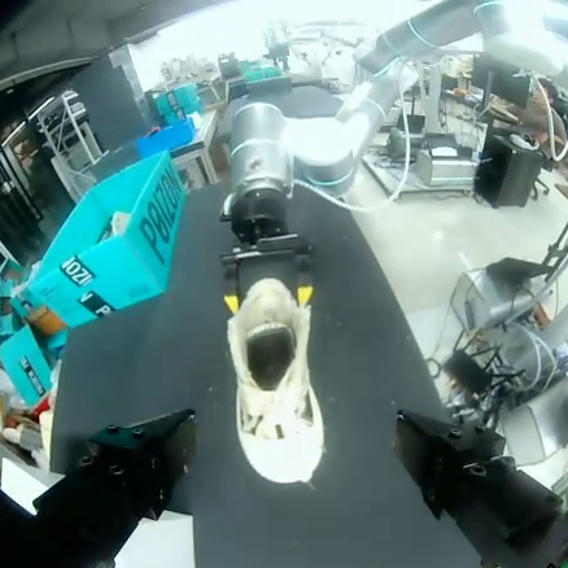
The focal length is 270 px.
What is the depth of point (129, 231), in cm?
37.2
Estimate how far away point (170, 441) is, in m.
0.081
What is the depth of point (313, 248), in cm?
48.4
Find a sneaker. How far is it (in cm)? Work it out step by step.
Position in the image: (279, 414)
Edges: (237, 385), (309, 377)
Apparent span = √((309 − 237)² + (385 − 377)²) = 72 px
Actual span ≈ 7.5 cm
Distance = focal length × actual span ÷ apparent span = 270 × 7.5 ÷ 72 = 28.1 cm
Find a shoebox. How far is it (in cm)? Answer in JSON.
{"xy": [97, 271], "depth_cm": 39.1}
